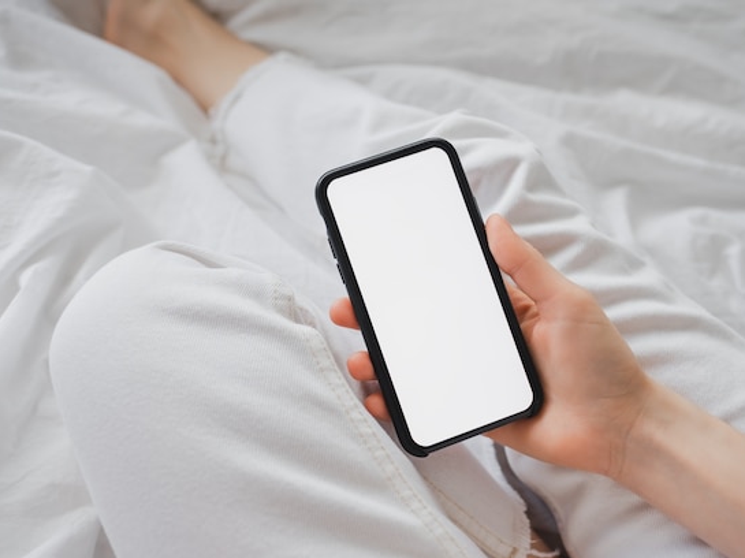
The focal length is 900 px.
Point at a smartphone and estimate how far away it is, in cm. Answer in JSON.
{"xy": [428, 294], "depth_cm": 43.9}
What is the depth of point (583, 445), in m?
0.41
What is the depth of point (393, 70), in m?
0.58
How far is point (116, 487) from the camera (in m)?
0.37
